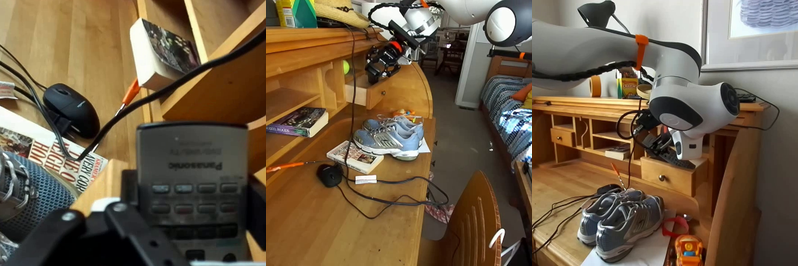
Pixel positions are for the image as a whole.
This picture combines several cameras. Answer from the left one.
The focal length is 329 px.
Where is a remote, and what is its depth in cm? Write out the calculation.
Position in the image: (192, 158)
Edge pixels: (138, 191), (245, 191)
Span in pixels = 245 - 138 = 107 px
Physical span ≈ 4.7 cm
Distance = focal length * physical span / span in pixels = 329 * 4.7 / 107 = 14.5 cm
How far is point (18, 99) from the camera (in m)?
0.495
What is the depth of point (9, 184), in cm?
32.5
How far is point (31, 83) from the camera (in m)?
0.531
